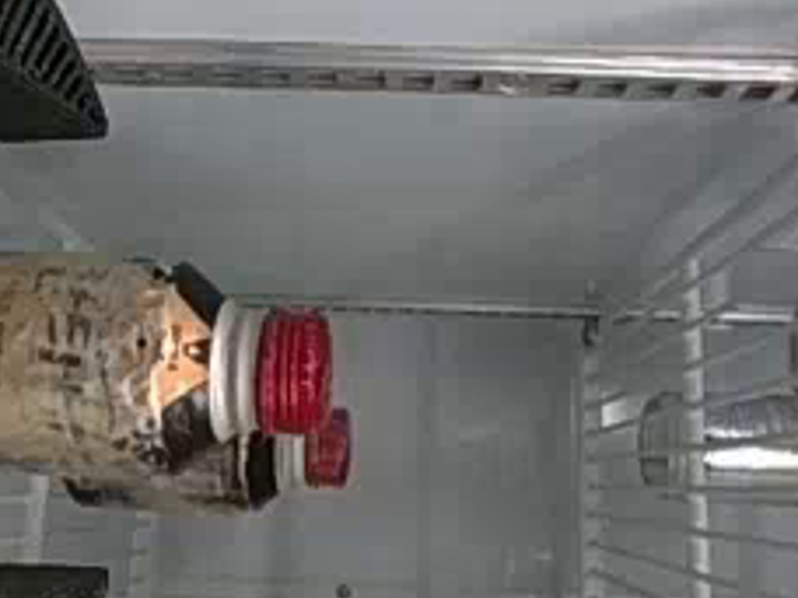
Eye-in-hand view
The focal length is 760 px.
What is the real-world size of the red cap at x=295, y=358 at its longest? I need it in cm. 3.4 cm
I'd like to know the width of the red cap at x=295, y=358. I need it in cm. 2.0 cm
depth from camera for the red cap at x=295, y=358
I need it in cm. 21.2 cm
